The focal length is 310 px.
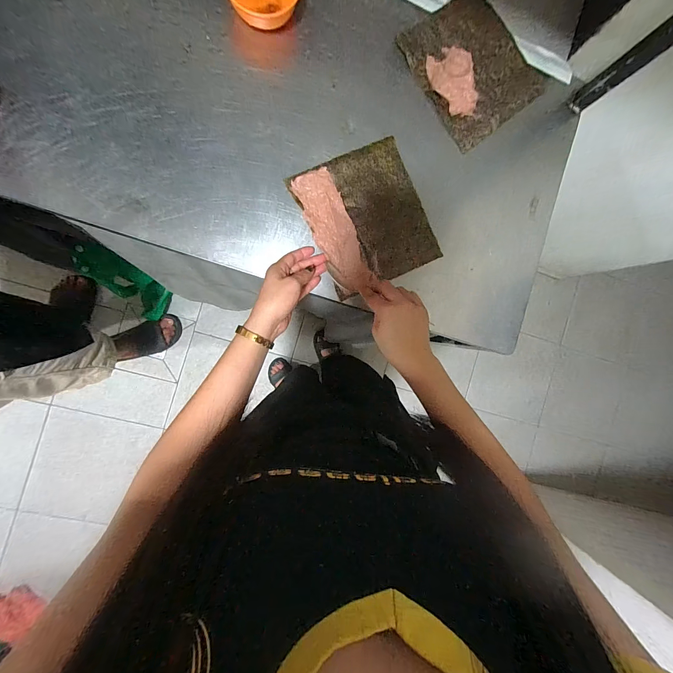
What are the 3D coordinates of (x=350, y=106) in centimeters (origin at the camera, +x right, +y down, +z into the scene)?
(2.2, -34.9, 46.8)

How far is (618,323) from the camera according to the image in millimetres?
1490

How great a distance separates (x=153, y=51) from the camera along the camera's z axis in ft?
1.43

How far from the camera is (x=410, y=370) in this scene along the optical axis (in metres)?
0.37

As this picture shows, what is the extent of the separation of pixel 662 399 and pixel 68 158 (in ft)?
7.09

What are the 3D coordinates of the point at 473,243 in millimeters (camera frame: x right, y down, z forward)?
(228, -155, 508)

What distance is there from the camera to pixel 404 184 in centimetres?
49.0

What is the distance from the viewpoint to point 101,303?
1163 mm

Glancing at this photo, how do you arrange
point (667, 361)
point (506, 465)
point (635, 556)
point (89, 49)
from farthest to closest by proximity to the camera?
1. point (667, 361)
2. point (635, 556)
3. point (89, 49)
4. point (506, 465)

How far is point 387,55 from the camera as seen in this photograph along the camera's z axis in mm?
473

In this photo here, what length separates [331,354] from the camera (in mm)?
1251

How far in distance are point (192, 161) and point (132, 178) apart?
8.4cm

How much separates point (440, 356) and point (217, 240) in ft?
3.78

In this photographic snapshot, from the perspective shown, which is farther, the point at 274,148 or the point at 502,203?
the point at 502,203

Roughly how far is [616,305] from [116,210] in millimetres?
1946

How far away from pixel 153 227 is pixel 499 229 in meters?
0.54

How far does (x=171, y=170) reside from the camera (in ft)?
1.45

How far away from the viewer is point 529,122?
1.687 feet

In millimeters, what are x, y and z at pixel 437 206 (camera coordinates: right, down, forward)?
(166, -212, 500)

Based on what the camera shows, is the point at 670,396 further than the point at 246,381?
Yes

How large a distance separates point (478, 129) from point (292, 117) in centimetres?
30.2

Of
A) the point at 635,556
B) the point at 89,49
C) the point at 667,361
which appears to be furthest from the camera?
the point at 667,361

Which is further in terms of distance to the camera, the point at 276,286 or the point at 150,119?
the point at 150,119
